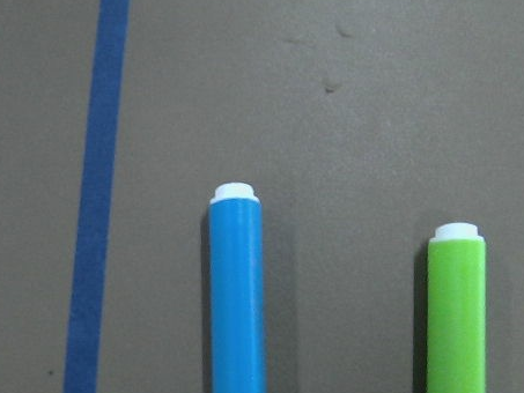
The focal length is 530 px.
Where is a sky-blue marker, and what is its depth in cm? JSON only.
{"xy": [238, 366], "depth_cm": 15.1}
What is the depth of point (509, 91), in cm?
17.7
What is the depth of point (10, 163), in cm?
17.6
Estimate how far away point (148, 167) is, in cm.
17.5
